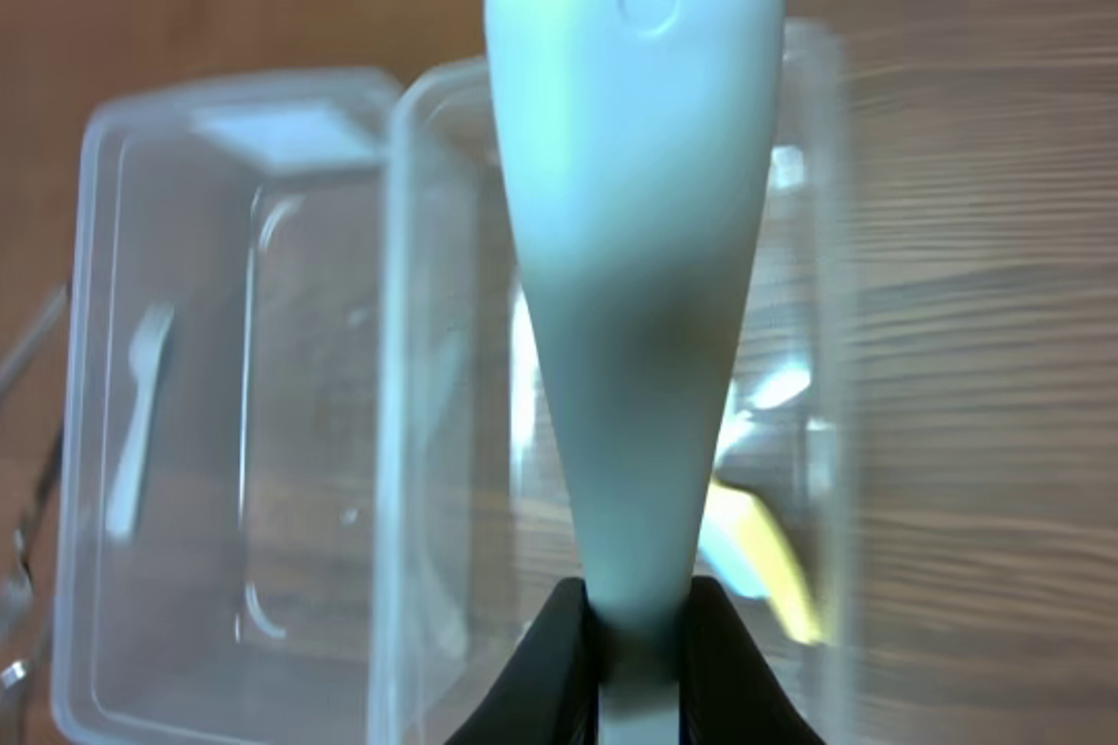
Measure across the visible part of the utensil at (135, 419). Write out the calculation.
True span ≈ 16.0 cm
Endpoints: (113, 539), (157, 305)
Span in pixels = √((157 - 113)² + (539 - 305)²) = 238 px
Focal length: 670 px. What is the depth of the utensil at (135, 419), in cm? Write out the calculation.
Depth = focal length · true span / span in pixels = 670 · 16.0 / 238 = 45.0 cm
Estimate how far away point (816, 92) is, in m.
0.348
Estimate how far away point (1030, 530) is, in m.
0.311
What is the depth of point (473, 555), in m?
0.382
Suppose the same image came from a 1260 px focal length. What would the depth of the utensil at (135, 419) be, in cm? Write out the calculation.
Depth = focal length · true span / span in pixels = 1260 · 16.0 / 238 = 84.7 cm
